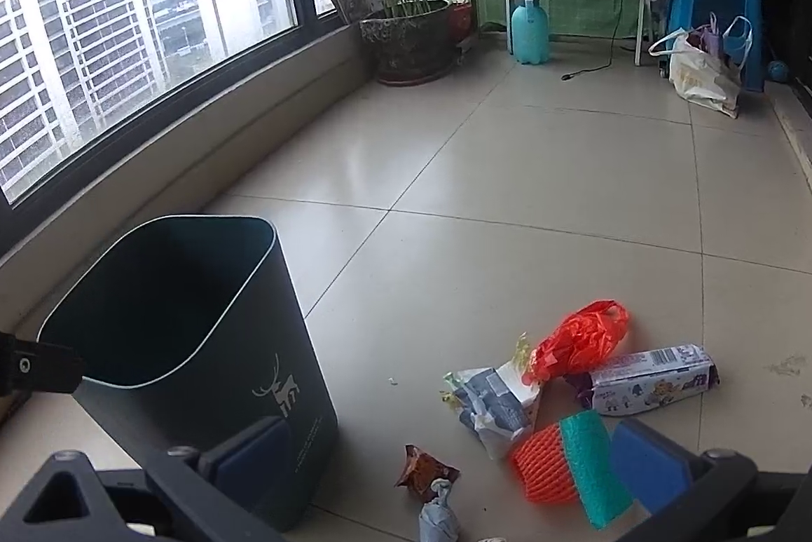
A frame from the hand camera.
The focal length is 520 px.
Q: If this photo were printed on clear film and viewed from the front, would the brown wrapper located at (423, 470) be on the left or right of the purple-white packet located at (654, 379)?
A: left
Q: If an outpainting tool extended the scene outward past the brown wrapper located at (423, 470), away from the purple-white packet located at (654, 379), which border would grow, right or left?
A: left
